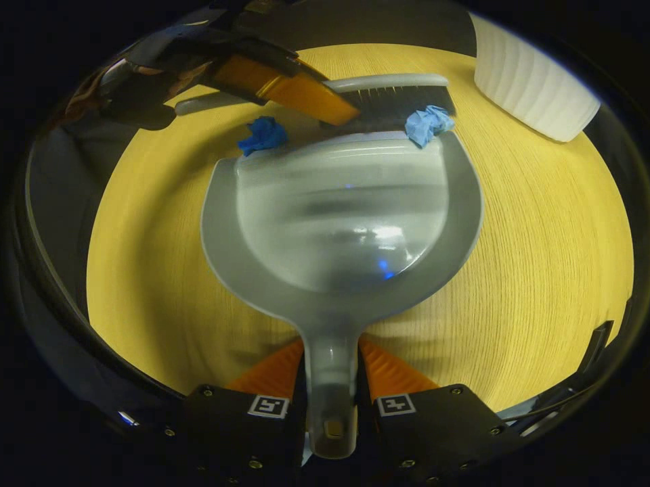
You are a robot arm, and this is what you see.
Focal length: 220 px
Compared to point (494, 251), how much farther from the lens is point (159, 294)? No need to be exact. Approximately 6 centimeters.
distance from point (494, 251) to point (495, 291)? No need to be exact. Approximately 3 centimeters.
What's the depth to point (495, 291)? No need to be exact. Approximately 12 centimeters.
Along the optical axis, what's the offset from point (396, 400) to point (168, 137)? No need to be exact. Approximately 19 centimeters.
Say the depth of point (424, 262). No need to be exact. Approximately 13 centimeters.
Let me know the depth of point (261, 231). No need to be exact. Approximately 16 centimeters.
What is the distance between point (159, 294) and point (261, 231), measured point to point? No need to be exact. Approximately 15 centimeters.
